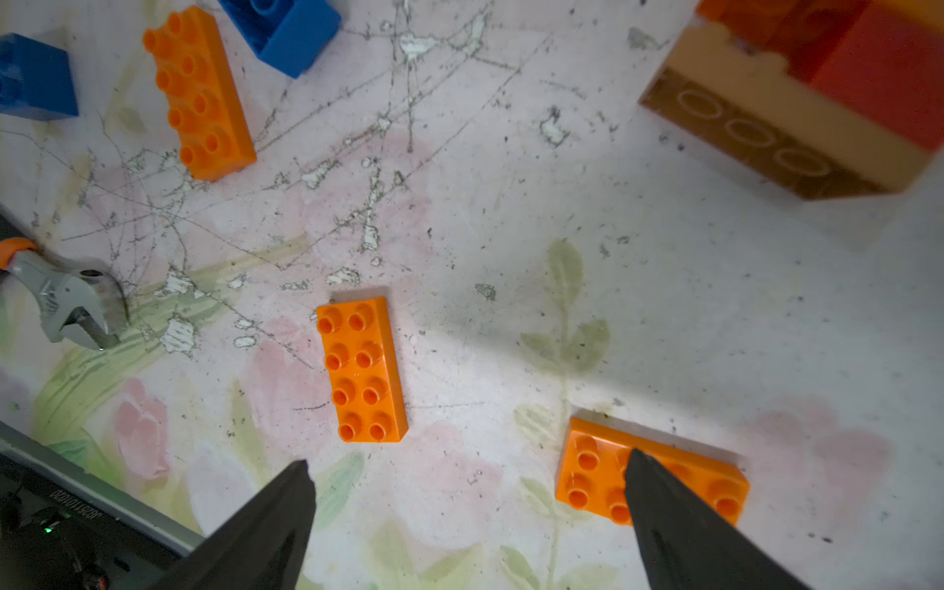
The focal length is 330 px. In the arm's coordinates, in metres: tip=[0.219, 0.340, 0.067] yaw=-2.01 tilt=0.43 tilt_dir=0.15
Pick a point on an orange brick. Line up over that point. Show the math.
Orange brick: pixel (352, 324)
Spot straight below the gripper: (499, 396)
Gap right in the image ≈ -0.064 m
Gap up in the image ≈ 0.030 m
Image right, in the arm's axes = (cos(yaw), sin(yaw)) = (cos(-2.01), sin(-2.01)) = (-0.425, -0.905)
Image up, in the arm's axes = (-sin(yaw), cos(yaw)) = (0.905, -0.425)
Move = gap right · image right + gap up · image up = -0.064 · (-0.425, -0.905) + 0.030 · (0.905, -0.425) = (0.054, 0.045) m
New position = tip + move = (0.219, 0.340) + (0.054, 0.045) = (0.273, 0.385) m
Distance to move = √(0.054² + 0.045²) = 0.070 m
Lined up before moving (within 0.02 m)? 0.070 ≥ 0.02, so no
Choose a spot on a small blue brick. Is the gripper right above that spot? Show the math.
Small blue brick: pixel (286, 29)
Spot straight below the gripper: (499, 396)
Gap right in the image ≈ -0.077 m
Gap up in the image ≈ 0.136 m
Image right, in the arm's axes = (cos(yaw), sin(yaw)) = (cos(-2.01), sin(-2.01)) = (-0.425, -0.905)
Image up, in the arm's axes = (-sin(yaw), cos(yaw)) = (0.905, -0.425)
Move = gap right · image right + gap up · image up = -0.077 · (-0.425, -0.905) + 0.136 · (0.905, -0.425) = (0.156, 0.012) m
New position = tip + move = (0.219, 0.340) + (0.156, 0.012) = (0.375, 0.352) m
Distance to move = √(0.156² + 0.012²) = 0.156 m
Lined up (within 0.02 m)? 0.156 ≥ 0.02, so no
